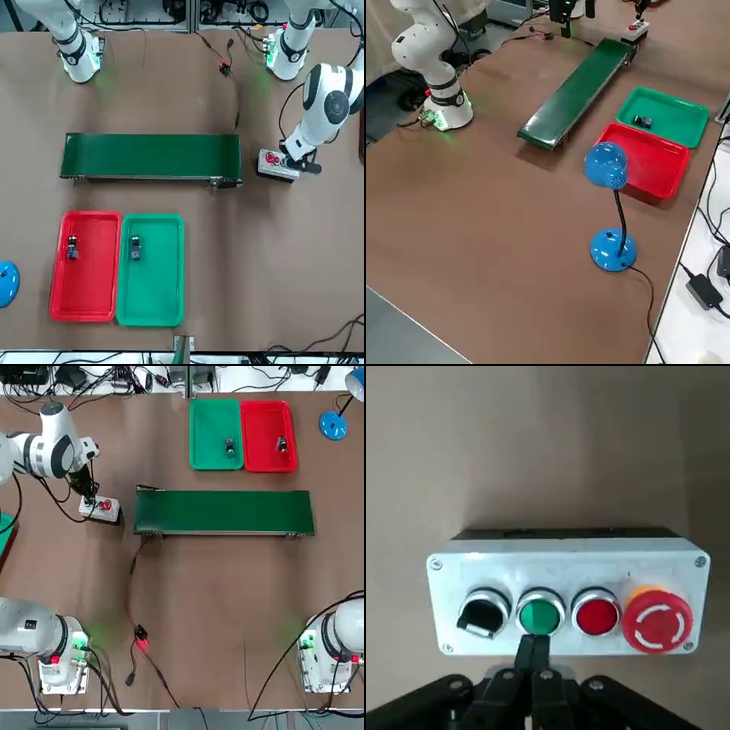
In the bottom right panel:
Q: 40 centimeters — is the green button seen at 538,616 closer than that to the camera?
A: Yes.
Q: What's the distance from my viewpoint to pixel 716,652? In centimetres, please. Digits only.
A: 26.8
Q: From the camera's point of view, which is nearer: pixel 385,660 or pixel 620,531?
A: pixel 620,531
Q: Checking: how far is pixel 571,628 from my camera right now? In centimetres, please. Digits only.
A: 18.1
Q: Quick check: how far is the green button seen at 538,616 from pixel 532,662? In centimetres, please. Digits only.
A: 5.1
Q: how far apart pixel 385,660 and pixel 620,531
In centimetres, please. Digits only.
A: 24.2
